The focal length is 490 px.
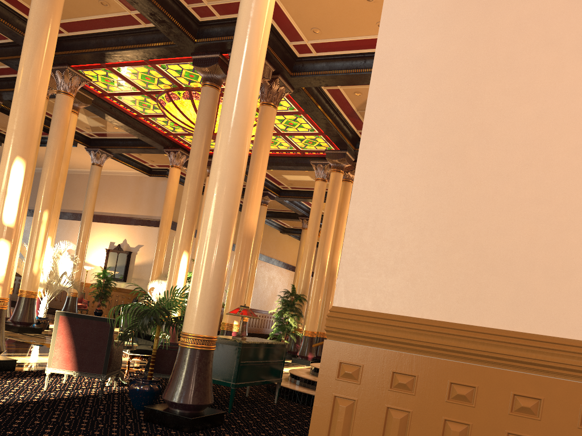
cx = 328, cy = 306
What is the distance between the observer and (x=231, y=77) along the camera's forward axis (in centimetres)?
501

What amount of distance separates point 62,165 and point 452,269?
40.0 feet

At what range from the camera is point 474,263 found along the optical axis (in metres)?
2.65

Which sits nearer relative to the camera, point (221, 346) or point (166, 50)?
point (221, 346)

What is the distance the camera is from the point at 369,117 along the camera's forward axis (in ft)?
9.68

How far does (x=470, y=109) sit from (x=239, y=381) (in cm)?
422

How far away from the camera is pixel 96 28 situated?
9631 millimetres

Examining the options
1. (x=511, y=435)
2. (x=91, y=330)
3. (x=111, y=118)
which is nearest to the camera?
(x=511, y=435)

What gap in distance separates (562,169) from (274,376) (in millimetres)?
4955

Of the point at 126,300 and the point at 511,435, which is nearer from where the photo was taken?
the point at 511,435

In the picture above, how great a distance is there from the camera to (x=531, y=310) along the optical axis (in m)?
2.52

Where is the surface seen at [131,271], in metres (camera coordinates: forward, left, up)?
(20.57, 8.28, 1.43)

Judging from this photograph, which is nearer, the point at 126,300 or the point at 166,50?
the point at 166,50

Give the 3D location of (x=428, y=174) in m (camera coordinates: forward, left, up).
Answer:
(2.79, -0.55, 0.74)

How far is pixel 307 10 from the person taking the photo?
26.4 ft

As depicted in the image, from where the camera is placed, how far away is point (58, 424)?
434 centimetres

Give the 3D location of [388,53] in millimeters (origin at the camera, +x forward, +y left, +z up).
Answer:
(2944, -328, 1508)

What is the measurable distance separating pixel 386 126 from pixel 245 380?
3983mm

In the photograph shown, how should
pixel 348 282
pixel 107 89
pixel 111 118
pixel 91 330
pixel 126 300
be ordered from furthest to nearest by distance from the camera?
pixel 126 300 > pixel 111 118 > pixel 107 89 > pixel 91 330 > pixel 348 282

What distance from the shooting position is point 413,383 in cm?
270

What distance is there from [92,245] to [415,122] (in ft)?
70.9

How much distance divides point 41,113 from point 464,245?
20.4ft

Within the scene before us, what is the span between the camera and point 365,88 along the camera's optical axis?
10.4 meters
